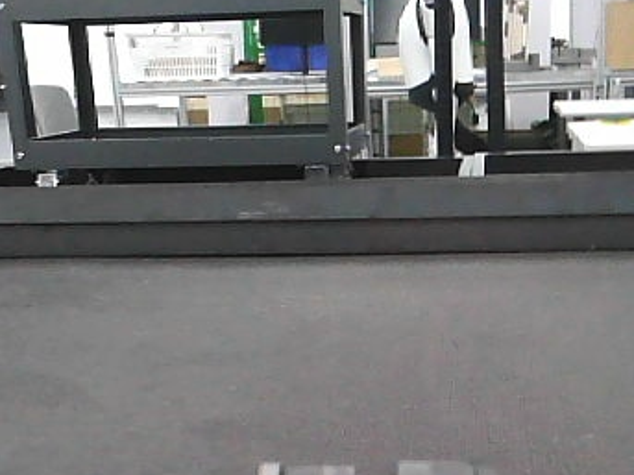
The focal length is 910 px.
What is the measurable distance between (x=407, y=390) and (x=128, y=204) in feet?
1.70

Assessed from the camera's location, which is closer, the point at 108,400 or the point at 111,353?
the point at 108,400

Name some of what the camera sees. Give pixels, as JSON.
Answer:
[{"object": "black metal rack", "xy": [176, 30]}]

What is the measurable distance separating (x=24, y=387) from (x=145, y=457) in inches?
6.71

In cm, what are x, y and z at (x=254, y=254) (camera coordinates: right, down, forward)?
(-7.1, 1.9, 103.8)

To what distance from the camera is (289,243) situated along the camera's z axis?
103.1 centimetres

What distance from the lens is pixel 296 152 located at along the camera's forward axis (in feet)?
5.67

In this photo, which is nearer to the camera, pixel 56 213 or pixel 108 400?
pixel 108 400

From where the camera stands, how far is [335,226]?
1019 millimetres

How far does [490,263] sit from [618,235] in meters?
0.15

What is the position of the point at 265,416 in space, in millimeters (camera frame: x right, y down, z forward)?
(-35, 120, 610)

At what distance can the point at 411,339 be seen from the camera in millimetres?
741

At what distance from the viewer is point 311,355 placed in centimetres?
71.8

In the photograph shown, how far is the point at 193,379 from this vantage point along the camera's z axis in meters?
0.68

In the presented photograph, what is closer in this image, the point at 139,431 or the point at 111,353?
the point at 139,431

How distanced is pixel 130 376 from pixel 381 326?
21.5 cm

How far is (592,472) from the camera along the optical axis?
505 millimetres

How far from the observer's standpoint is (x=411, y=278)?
920 millimetres
